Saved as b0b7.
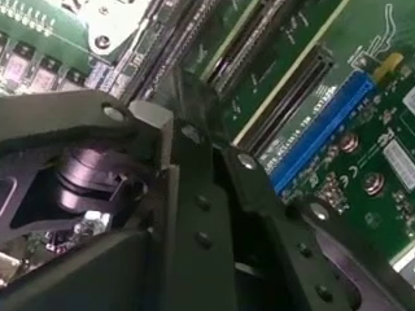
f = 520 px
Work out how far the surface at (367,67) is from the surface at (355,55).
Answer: 0.7 centimetres
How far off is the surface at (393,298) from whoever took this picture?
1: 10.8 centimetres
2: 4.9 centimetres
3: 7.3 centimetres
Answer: 1
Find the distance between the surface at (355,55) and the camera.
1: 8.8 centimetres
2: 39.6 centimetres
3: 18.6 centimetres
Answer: 3
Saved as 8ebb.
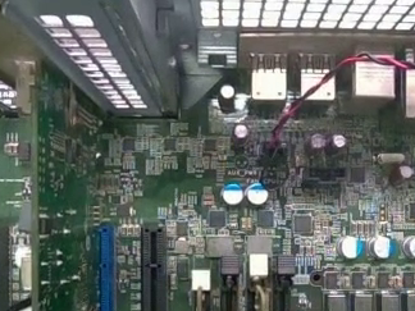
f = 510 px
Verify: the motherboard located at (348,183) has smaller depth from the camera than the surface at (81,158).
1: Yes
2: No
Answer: 2
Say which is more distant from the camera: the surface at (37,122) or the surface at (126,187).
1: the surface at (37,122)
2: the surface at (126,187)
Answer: 2
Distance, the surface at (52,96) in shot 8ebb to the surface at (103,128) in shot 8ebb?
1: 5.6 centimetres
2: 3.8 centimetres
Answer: 1
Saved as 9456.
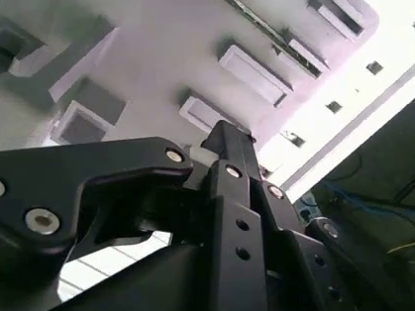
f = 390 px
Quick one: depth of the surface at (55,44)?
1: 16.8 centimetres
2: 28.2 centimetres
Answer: 2
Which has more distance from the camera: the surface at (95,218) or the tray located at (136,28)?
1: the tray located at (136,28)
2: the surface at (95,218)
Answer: 1
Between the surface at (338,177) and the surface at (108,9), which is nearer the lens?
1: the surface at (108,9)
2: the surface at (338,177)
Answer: 1
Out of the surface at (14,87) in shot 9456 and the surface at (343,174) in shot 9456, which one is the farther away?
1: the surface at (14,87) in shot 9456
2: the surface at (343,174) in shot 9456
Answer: 2
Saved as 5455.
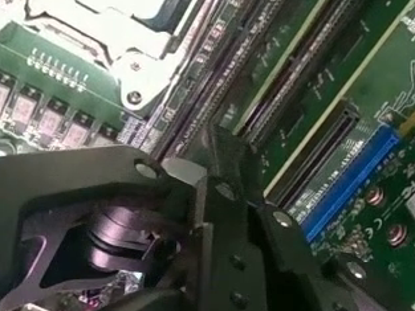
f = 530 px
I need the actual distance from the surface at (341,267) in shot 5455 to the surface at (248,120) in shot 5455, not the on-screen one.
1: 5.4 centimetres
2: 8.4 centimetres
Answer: 2
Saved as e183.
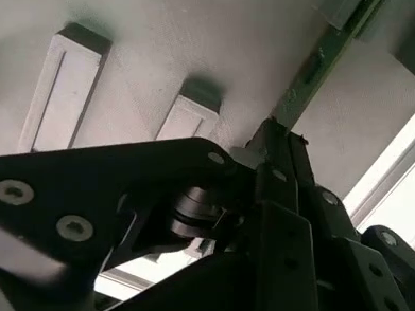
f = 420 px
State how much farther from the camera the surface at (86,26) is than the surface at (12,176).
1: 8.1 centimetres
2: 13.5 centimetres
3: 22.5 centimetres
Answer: 1
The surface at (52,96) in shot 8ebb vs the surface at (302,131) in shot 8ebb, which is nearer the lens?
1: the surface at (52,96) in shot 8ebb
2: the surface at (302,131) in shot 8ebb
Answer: 1
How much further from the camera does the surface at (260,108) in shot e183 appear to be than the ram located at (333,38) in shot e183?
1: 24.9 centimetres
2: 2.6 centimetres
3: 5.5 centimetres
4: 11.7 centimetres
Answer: 2
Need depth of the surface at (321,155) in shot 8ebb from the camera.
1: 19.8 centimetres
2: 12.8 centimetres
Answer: 1
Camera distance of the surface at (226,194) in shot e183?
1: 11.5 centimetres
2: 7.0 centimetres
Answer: 1
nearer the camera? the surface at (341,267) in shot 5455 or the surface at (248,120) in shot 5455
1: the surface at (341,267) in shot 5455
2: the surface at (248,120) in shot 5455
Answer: 1
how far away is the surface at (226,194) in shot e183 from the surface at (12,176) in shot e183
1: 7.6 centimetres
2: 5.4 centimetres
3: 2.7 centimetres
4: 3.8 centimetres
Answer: 2
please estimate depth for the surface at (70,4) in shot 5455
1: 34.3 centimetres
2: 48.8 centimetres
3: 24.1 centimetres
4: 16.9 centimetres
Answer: 4
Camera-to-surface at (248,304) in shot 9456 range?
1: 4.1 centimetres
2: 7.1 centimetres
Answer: 2
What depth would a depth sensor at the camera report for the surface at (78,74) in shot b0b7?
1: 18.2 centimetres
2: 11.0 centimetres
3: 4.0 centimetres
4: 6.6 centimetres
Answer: 1
